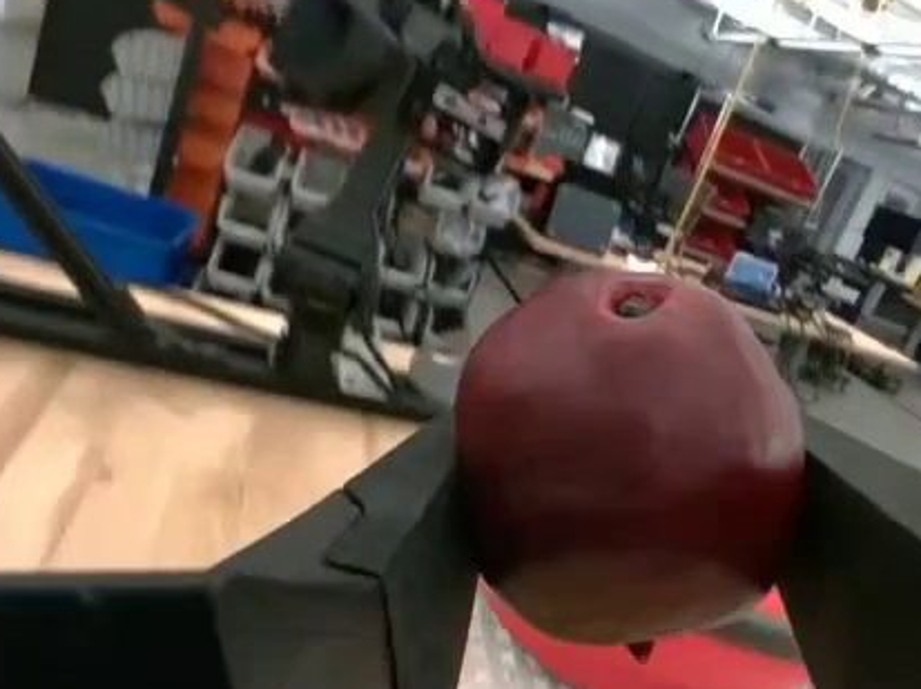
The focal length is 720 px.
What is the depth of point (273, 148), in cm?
222.9
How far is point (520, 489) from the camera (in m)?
0.08
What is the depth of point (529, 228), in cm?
235.0
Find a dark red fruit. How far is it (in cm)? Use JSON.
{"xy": [632, 422], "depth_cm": 7.6}
